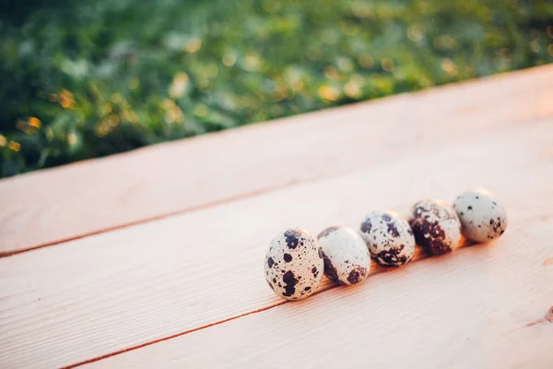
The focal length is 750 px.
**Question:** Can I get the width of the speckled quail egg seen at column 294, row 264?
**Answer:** To grasp the speckled quail egg seen at column 294, row 264, the gripper must open about 2.7 centimetres.

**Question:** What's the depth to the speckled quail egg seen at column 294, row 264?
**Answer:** Judging by eye, the speckled quail egg seen at column 294, row 264 is 33.7 centimetres from the camera.

